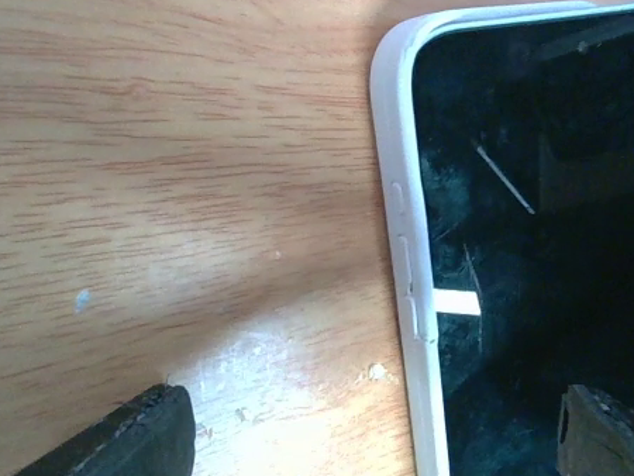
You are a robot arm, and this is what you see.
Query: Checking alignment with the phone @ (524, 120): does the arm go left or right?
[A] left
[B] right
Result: [B]
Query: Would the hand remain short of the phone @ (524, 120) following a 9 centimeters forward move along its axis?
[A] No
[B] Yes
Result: [A]
